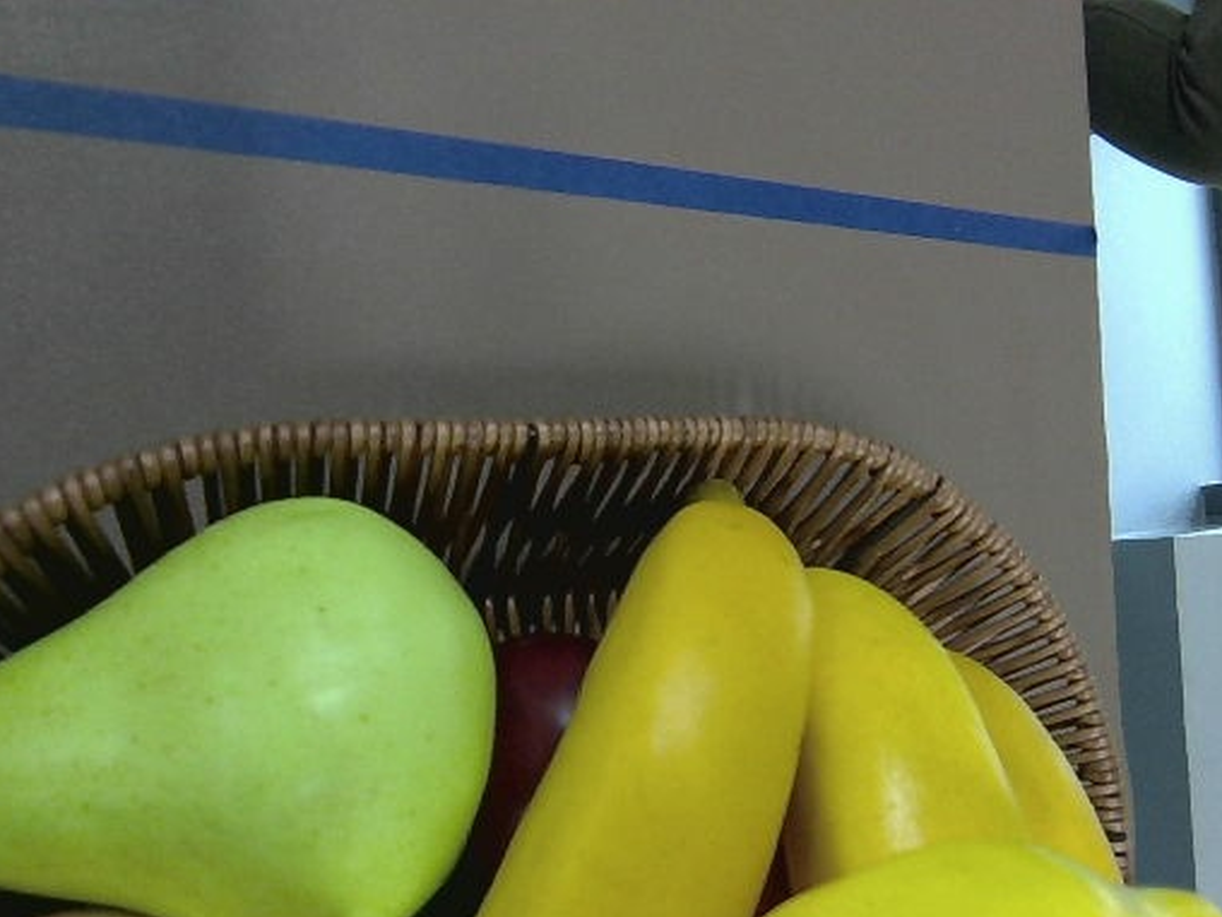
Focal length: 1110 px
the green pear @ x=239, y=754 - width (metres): 0.075
